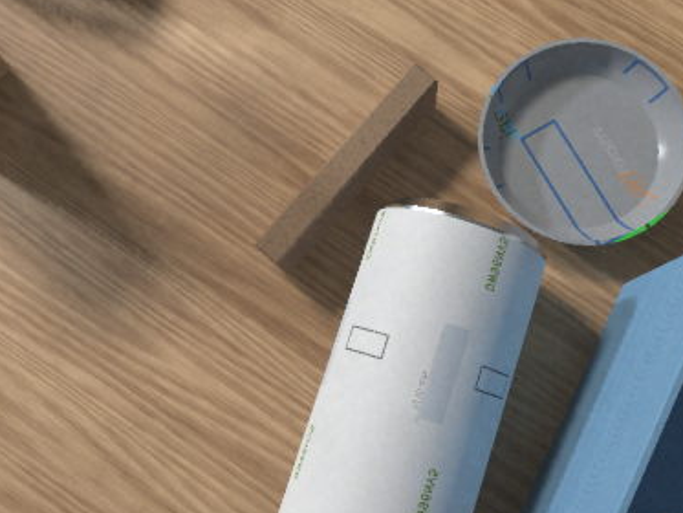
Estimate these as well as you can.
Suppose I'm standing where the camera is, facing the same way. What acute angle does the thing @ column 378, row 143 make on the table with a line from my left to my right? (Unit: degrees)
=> 49
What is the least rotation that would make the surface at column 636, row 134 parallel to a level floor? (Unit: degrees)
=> 0
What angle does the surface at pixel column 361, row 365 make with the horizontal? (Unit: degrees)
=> 36
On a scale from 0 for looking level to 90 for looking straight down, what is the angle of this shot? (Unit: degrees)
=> 79
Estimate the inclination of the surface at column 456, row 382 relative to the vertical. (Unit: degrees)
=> 67
